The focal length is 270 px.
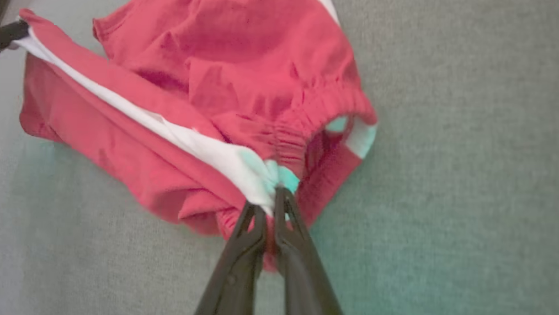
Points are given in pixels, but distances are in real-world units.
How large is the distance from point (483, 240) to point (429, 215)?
0.079ft

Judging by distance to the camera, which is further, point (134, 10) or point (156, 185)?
point (134, 10)

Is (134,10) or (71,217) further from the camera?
(134,10)

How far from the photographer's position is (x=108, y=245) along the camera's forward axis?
8.07 inches

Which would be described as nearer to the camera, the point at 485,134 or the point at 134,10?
the point at 485,134

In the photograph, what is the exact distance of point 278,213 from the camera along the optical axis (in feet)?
0.29

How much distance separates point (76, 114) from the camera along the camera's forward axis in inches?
7.95

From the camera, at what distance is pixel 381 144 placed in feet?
0.48

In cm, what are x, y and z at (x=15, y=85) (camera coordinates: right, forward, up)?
(-35.0, 34.0, 9.6)

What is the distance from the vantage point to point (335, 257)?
0.14 m

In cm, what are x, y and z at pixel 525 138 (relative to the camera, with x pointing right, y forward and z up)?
(11.2, 12.7, 0.8)

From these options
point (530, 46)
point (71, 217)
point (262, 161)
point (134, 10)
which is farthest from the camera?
point (134, 10)

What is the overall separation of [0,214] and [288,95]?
0.36 meters

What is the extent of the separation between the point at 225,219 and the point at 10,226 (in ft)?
0.99

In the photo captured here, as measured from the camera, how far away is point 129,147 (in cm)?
16.7

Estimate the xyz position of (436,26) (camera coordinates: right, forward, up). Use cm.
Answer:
(8.5, 15.4, 7.1)

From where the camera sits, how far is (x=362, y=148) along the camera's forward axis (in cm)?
13.6

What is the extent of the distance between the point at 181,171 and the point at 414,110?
0.12 metres

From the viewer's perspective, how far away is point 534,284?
11.4cm

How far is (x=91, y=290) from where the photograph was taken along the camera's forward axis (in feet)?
0.67

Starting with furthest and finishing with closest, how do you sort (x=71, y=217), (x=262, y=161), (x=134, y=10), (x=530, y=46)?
(x=134, y=10) → (x=71, y=217) → (x=530, y=46) → (x=262, y=161)

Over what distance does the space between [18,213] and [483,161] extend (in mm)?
397

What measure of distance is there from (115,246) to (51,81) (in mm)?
149
